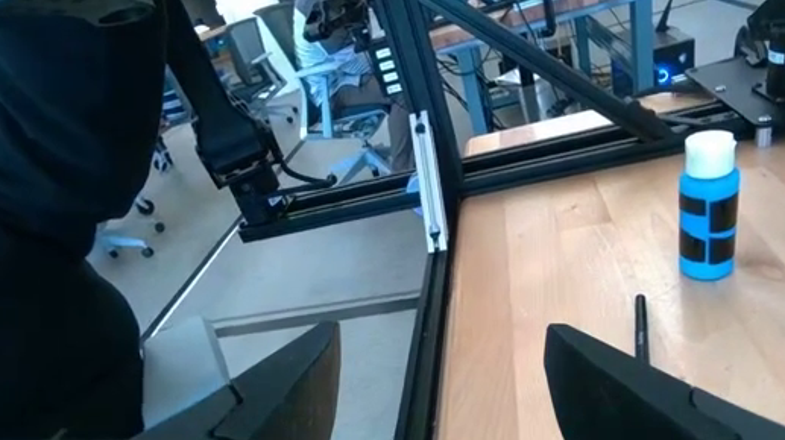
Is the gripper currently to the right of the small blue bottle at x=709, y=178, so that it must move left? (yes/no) no
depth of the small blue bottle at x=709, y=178 0.308 meters
